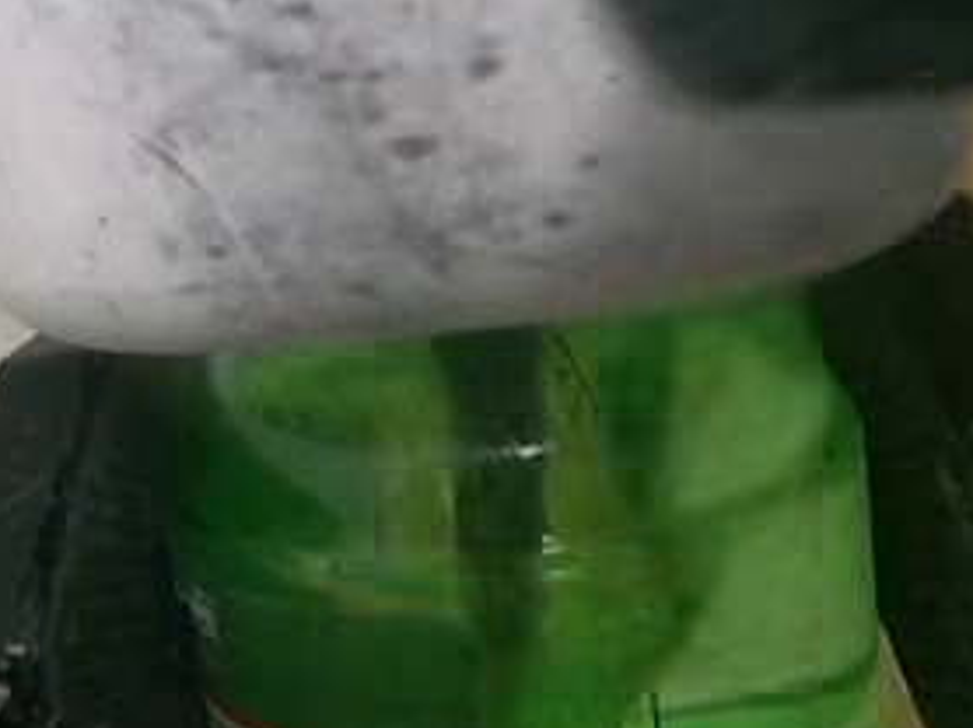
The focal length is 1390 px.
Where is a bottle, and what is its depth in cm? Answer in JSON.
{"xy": [526, 582], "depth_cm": 7.1}
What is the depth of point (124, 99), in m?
0.057
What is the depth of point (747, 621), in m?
0.073
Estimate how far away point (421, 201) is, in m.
0.056
